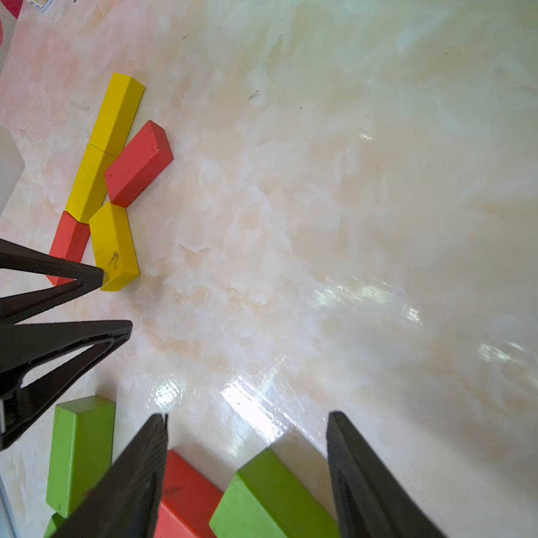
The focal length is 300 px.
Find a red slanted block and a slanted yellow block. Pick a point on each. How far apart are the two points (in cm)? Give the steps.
Red slanted block: at (72, 232), depth ≈ 26.4 cm
Slanted yellow block: at (90, 184), depth ≈ 25.7 cm
Difference across the image ≈ 4.3 cm
Depth difference = 26.4 − 25.7 = 0.7 cm
Straight-line distance = √(difference across the image² + depth difference²) = √(4.3² + 0.7²) = 4.4 cm
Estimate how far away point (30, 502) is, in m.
0.27
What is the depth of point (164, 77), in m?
0.24
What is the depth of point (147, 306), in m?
0.22
